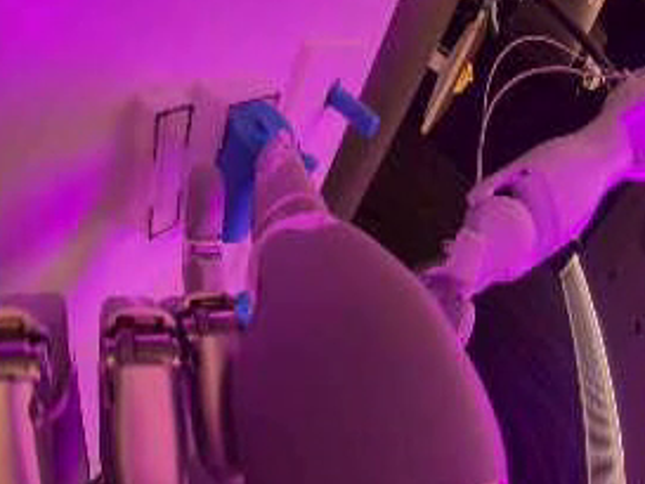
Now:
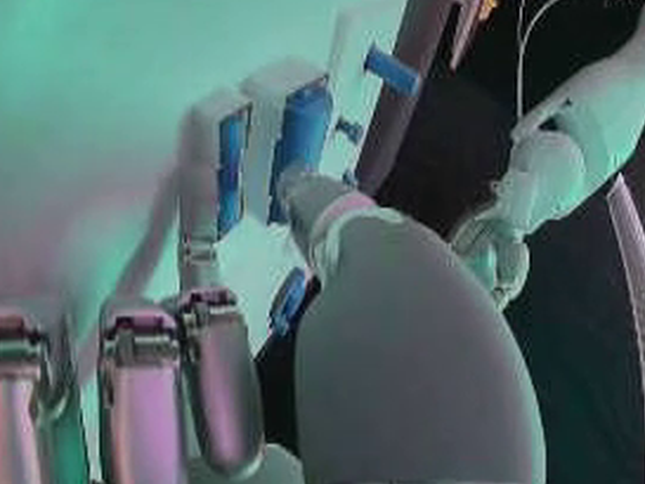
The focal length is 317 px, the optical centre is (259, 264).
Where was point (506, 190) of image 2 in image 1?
[457, 249]
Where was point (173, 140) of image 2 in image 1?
[112, 125]
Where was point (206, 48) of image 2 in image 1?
[156, 40]
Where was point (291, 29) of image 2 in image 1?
[249, 45]
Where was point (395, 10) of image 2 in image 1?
[365, 56]
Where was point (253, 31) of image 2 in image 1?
[208, 37]
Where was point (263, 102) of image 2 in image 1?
[206, 107]
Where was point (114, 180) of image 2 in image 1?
[47, 150]
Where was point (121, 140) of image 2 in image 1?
[58, 110]
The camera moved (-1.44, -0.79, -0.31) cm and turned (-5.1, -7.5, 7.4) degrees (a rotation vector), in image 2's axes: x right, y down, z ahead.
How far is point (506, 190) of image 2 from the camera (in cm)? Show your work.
Match in image 1: (457, 249)
Lens distortion: too large to triangulate
Estimated depth ~ 32.1 cm
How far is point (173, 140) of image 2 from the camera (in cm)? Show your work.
Match in image 1: (112, 125)
Lens distortion: too large to triangulate
Estimated depth ~ 11.5 cm
